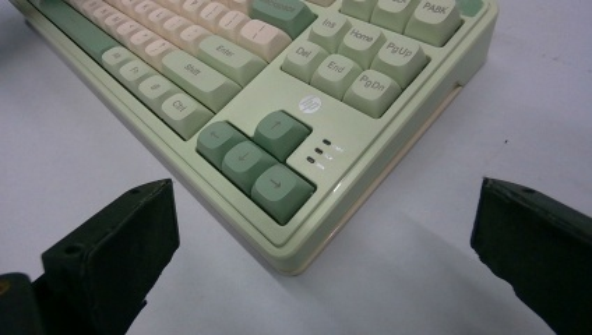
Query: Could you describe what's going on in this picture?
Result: A pale green keyboard with cream, light green and dark green keys sits at an angle on a plain, light-coloured surface. Two dark gripper fingers reach in from the left and right sides of the view.
Query: The keyboard seen at (293, 131) or point (323, 46), which one's closer? Tell me briefly.
Result: The keyboard seen at (293, 131), I think.
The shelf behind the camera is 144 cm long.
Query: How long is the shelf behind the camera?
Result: 144 cm
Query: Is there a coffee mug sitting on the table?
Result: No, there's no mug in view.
Query: What's the depth of point (334, 147) in this frame (cm)? Tell me briefly.
Result: 12.0 cm, roughly.
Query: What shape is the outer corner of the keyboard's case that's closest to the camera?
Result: It is a smoothly rounded corner.
Query: distance from point (398, 309) to the keyboard seen at (293, 131) (cm)? Tell me briefly.
Result: Looks like 7.7 cm.
